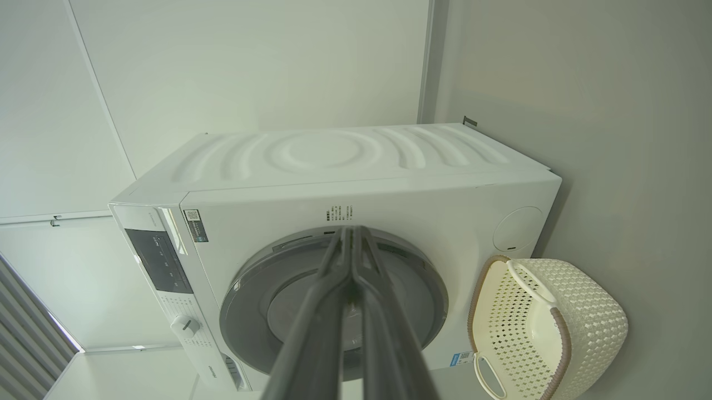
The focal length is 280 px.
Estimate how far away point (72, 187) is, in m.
0.944
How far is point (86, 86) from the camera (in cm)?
82.0
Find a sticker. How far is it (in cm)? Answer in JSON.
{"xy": [196, 226], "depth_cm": 43.6}
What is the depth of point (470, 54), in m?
0.822
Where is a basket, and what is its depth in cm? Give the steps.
Location: (537, 364)
Edge pixels: (467, 325), (625, 336)
Size in pixels = sqrt((625 - 467)**2 + (336 - 325)**2) = 158 px
Physical size ~ 29.7 cm
Distance from the camera = focal length * physical size / size in pixels = 280 * 29.7 / 158 = 52.6 cm
